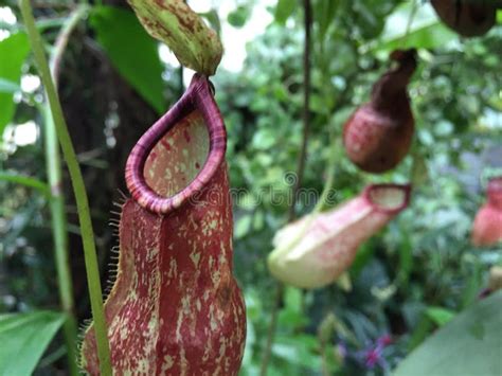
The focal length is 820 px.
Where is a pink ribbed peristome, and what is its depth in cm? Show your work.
Pixel: (160, 129)
Edges: (143, 207), (210, 87)
Apparent size = √((210 − 143)² + (207 − 87)²) = 137 px
True size ≈ 5.9 cm
Distance from the camera = focal length × true size / apparent size = 820 × 5.9 / 137 = 35.3 cm
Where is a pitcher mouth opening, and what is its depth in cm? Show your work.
Pixel: (178, 151)
Edges: (145, 208), (213, 89)
Apparent size = √((213 − 145)² + (208 − 89)²) = 137 px
True size ≈ 6.1 cm
Distance from the camera = focal length × true size / apparent size = 820 × 6.1 / 137 = 36.5 cm
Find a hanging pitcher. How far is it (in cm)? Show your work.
Pixel: (333, 236)
Edges: (274, 275), (409, 185)
Apparent size = √((409 − 274)² + (275 − 185)²) = 162 px
True size ≈ 10.5 cm
Distance from the camera = focal length × true size / apparent size = 820 × 10.5 / 162 = 53.1 cm
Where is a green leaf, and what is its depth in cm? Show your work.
Pixel: (130, 52)
Edges: (102, 6), (164, 109)
Apparent size = √((164 − 102)² + (109 − 6)²) = 120 px
True size ≈ 8.0 cm
Distance from the camera = focal length × true size / apparent size = 820 × 8.0 / 120 = 54.7 cm
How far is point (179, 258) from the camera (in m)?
0.344
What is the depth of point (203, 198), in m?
0.346
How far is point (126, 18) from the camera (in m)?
0.540
